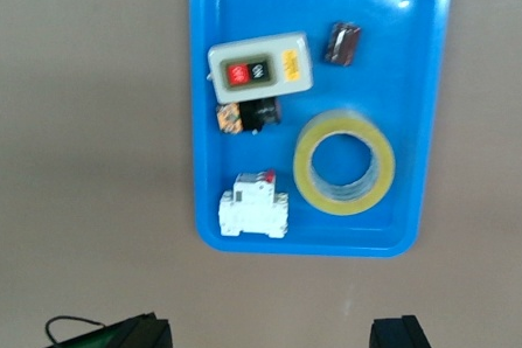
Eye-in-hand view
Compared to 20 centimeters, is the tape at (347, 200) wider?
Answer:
no
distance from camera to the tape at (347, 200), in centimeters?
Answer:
That's 51.5 centimeters.
